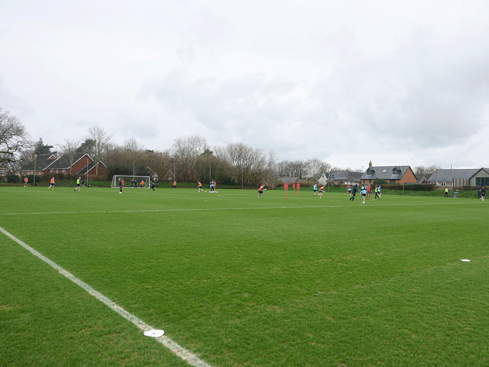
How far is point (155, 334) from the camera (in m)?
3.58
